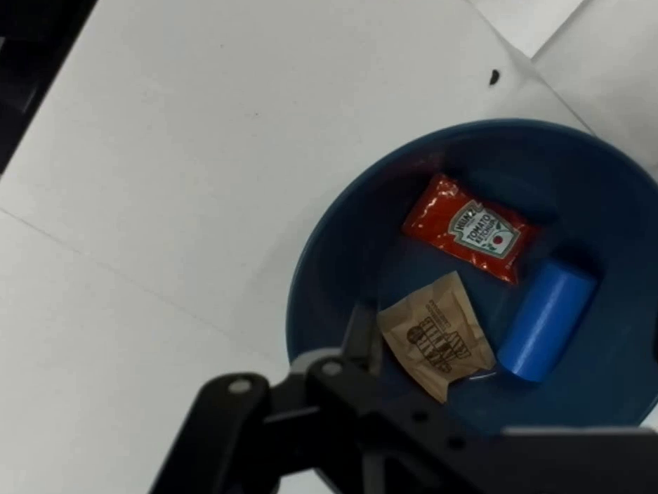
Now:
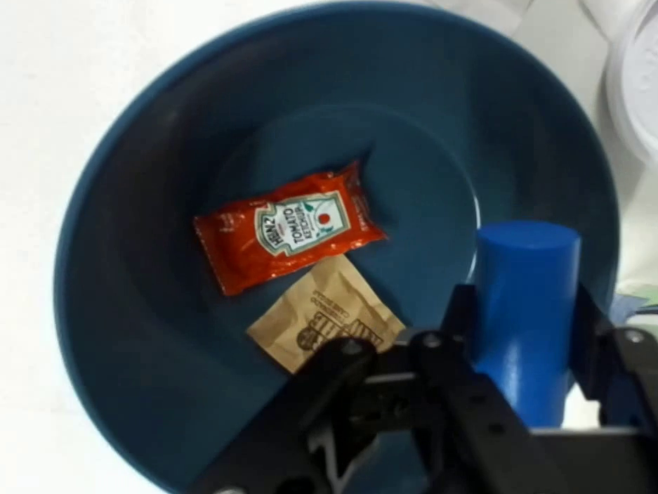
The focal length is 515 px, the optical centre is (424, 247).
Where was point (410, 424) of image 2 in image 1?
on the gripper
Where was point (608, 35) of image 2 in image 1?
out of view
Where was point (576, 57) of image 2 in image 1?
out of view
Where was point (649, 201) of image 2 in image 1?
out of view
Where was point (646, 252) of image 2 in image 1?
out of view
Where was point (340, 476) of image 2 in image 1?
on the gripper
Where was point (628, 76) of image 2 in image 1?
out of view
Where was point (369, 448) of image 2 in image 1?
on the gripper
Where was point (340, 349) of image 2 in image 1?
on the gripper
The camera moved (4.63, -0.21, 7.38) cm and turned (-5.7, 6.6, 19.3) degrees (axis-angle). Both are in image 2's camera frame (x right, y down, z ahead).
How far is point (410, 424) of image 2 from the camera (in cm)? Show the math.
Same point in image 1: it moves with the camera, so can't triangulate
Depth by eye ≈ 12.2 cm
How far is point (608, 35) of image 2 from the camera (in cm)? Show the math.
Same point in image 1: out of view, so can't triangulate
Depth by eye ≈ 22.1 cm
